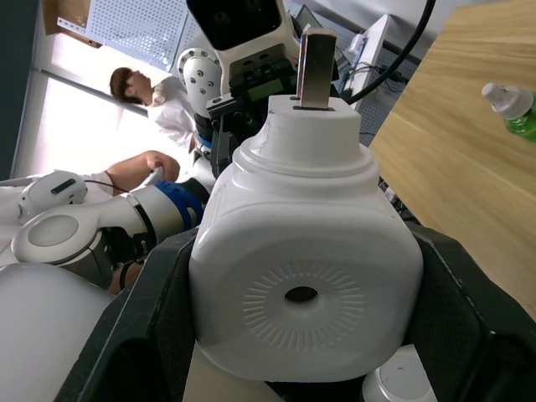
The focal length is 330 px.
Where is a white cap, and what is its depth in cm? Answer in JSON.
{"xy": [512, 102], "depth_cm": 31.4}
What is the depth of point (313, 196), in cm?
7.3
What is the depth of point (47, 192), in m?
0.30
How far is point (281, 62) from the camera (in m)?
0.18
